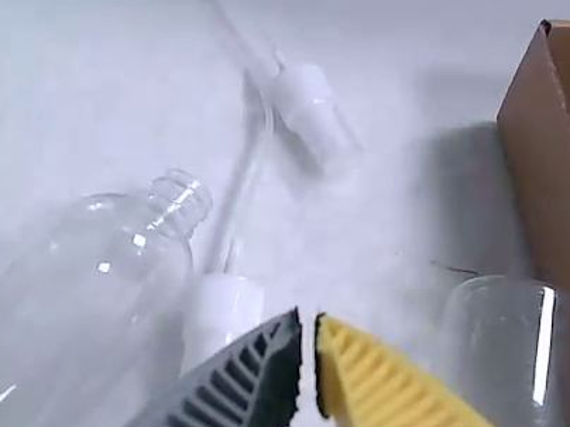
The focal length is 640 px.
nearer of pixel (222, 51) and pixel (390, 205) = pixel (390, 205)
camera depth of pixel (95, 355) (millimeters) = 198
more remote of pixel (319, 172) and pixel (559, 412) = pixel (319, 172)
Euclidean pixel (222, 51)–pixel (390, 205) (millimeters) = 103
